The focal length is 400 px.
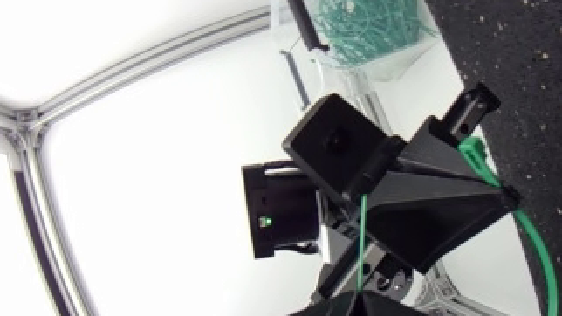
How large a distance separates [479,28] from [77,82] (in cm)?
79.1

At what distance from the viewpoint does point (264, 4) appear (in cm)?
82.4

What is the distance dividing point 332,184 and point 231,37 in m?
0.661

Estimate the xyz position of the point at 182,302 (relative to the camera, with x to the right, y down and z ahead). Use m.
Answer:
(-0.219, 0.297, 0.785)

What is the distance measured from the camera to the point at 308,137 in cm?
24.8

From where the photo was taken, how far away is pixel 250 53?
844 millimetres

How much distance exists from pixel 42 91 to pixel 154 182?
1.082 feet

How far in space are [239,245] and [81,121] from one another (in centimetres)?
45.8

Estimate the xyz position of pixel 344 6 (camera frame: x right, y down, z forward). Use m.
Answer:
(0.076, -0.200, 0.489)

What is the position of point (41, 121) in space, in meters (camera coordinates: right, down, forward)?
(-0.552, -0.093, 0.782)

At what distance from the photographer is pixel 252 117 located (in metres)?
0.829

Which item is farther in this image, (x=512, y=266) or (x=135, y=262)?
(x=135, y=262)

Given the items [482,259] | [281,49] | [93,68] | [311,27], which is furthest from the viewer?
[93,68]

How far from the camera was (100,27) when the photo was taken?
645mm

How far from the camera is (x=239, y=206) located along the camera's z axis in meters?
0.810

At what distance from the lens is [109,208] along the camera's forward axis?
31.65 inches

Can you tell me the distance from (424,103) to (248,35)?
1.426 feet

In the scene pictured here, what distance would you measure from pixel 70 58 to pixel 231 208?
455mm

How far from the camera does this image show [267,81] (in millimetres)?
838

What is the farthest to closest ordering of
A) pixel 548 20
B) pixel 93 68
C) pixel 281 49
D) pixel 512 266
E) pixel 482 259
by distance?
pixel 93 68, pixel 281 49, pixel 482 259, pixel 512 266, pixel 548 20

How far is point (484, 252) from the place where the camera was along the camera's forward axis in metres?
0.550

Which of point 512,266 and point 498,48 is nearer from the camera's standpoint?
point 498,48

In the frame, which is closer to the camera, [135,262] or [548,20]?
[548,20]
